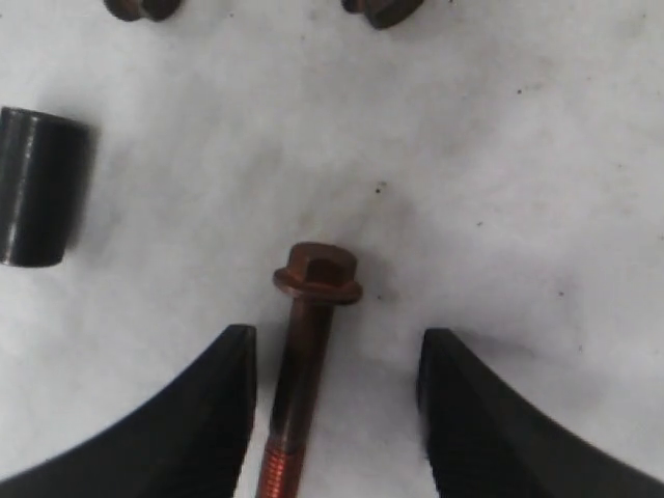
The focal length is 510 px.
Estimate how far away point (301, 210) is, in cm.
12.1
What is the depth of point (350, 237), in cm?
12.1
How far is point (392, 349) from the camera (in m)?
0.123
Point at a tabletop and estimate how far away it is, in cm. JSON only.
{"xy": [498, 187], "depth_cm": 11.7}
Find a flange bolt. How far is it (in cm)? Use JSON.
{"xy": [312, 343], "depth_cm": 11.8}
